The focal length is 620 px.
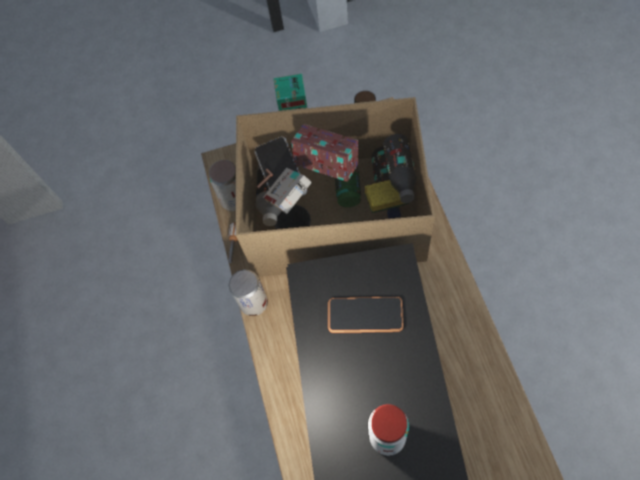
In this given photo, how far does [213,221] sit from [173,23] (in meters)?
1.177

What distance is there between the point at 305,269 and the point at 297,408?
0.300 meters

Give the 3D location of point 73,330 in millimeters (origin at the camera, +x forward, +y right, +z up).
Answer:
(2439, -974, -357)

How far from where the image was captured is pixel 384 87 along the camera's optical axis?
111.45 inches

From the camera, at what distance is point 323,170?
1351mm

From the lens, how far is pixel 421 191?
1.374 m

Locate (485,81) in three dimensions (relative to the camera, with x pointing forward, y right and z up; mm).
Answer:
(2797, 750, 718)

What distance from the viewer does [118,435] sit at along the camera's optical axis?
2245 millimetres

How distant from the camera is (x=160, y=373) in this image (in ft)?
7.654

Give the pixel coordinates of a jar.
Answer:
(224, 183)

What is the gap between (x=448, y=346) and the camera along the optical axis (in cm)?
133.4

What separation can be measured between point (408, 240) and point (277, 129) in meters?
0.400

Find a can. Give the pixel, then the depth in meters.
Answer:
(248, 292), 1.296 meters

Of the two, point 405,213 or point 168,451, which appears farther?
point 168,451

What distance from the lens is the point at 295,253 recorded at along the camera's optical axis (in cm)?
134.1

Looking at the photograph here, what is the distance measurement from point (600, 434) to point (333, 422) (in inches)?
55.08

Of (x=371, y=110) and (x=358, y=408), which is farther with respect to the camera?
(x=371, y=110)

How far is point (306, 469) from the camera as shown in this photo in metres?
1.249

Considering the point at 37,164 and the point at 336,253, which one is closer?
the point at 336,253
